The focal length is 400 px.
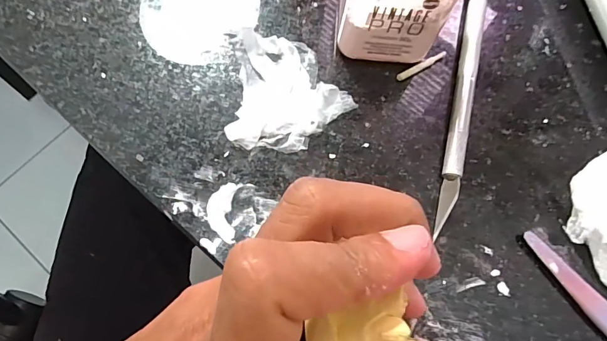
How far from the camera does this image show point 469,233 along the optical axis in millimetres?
168

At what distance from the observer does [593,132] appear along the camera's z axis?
0.187 metres

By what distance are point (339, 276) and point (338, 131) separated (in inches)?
4.03

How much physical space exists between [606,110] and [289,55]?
0.144 m

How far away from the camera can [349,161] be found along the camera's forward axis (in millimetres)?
175

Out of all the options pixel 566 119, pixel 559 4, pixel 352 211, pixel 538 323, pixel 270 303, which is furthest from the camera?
pixel 559 4

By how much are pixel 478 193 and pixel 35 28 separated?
21.0 centimetres

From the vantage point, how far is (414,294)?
14.4 centimetres

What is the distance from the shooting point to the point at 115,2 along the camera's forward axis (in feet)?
0.632

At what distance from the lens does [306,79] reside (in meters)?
0.186

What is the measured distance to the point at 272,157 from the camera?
0.173 m

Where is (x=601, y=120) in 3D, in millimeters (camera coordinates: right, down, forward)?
(132, -22, 189)

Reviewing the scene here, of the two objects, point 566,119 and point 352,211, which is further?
point 566,119

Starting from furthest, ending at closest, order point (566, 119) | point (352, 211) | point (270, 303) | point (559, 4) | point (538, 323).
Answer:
point (559, 4) > point (566, 119) > point (538, 323) > point (352, 211) > point (270, 303)

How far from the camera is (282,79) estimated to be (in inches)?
7.28

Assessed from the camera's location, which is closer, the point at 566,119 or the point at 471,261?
the point at 471,261

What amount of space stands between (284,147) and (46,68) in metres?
0.112

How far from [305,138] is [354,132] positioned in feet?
0.071

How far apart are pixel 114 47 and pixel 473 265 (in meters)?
0.181

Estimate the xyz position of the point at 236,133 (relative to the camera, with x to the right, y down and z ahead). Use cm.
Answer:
(-2.9, -1.5, 17.3)

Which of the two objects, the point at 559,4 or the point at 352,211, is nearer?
the point at 352,211

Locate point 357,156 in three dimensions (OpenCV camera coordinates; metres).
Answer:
(0.023, -0.006, 0.176)

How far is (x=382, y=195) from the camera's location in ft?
0.364
